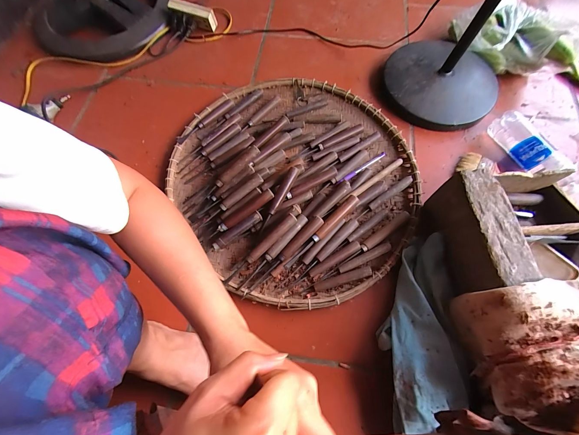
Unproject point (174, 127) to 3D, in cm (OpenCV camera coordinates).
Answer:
(-28.1, -22.1, 62.7)

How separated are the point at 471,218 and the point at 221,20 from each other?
2.963 feet

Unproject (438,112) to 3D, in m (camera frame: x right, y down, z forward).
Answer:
(0.339, -0.238, 0.584)

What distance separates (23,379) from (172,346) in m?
0.305

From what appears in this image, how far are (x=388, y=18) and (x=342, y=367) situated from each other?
93.3 cm

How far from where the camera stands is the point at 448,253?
1.467 ft

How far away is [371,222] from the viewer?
50.9cm

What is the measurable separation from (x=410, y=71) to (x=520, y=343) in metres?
0.593

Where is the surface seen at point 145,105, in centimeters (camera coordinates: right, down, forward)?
(-37.0, -28.6, 65.8)

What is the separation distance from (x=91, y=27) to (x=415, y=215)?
38.57 inches

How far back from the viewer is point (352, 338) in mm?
453

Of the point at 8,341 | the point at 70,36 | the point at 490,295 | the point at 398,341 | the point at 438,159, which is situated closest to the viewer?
the point at 8,341

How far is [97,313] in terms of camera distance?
0.169 m

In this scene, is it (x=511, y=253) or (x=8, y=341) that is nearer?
(x=8, y=341)

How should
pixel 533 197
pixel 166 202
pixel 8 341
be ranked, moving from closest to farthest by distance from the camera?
pixel 8 341 → pixel 166 202 → pixel 533 197

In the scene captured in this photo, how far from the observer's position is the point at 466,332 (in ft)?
1.312

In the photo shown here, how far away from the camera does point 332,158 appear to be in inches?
22.13

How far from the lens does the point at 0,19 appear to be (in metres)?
0.731

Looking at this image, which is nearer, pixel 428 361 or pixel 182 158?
pixel 428 361

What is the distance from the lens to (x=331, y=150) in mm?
572

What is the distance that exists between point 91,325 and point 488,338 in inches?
16.92

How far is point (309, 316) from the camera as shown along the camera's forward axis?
1.515 feet

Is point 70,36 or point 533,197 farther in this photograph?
point 70,36
